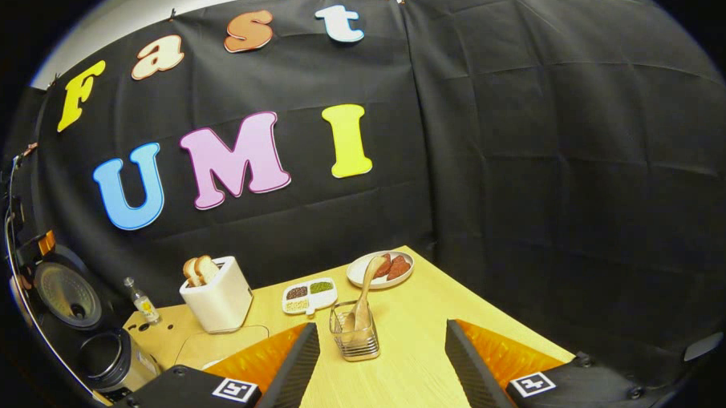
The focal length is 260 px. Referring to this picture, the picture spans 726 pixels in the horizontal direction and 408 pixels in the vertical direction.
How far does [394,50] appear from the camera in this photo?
1.045 meters

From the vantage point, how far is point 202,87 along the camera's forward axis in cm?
70.4

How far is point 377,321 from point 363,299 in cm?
12.8

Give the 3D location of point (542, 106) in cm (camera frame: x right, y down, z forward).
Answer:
(60.3, -38.9, 65.6)

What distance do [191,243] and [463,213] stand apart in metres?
1.108

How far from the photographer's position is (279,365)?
0.091 m

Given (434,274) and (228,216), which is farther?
(228,216)

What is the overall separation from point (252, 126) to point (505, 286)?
1.246 meters

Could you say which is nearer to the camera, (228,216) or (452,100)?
(228,216)

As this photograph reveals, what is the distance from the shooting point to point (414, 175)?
1125 millimetres

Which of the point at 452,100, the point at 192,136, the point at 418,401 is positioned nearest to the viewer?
the point at 418,401

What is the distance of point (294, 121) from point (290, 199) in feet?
1.081

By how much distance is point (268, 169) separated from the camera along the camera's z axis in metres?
0.859

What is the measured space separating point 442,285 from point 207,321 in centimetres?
64.1

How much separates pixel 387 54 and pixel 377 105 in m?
0.334

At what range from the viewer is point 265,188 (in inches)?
33.90

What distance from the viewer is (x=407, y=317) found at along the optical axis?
0.521 metres

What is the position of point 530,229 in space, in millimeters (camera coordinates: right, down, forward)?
(622, 104, 806)

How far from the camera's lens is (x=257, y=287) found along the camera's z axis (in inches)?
34.33

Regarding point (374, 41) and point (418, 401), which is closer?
point (418, 401)

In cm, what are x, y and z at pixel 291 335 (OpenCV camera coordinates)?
(-4.1, 8.3, 12.3)

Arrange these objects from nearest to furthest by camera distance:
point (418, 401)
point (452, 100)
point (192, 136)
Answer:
point (418, 401)
point (192, 136)
point (452, 100)

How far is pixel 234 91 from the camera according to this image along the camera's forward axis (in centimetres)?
76.5
